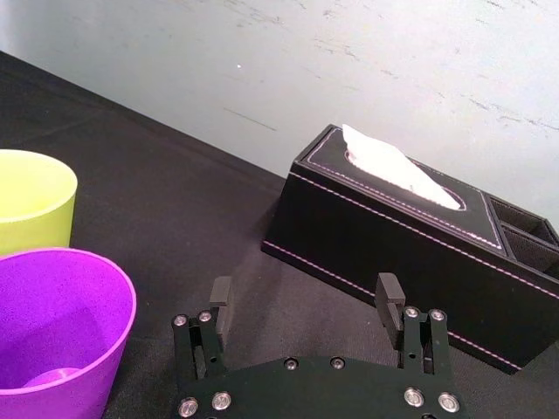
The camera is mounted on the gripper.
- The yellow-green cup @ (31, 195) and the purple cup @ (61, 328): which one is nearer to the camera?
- The purple cup is closer to the camera.
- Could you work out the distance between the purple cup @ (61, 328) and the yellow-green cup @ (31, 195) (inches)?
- It's about 3.5 in.
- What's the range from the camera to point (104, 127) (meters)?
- The depth is 0.405 m.
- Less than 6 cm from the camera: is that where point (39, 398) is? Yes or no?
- No.
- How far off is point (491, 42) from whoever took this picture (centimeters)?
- I'd estimate 50.5 cm.
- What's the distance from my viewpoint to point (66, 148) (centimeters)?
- Somewhere near 34.7 cm.
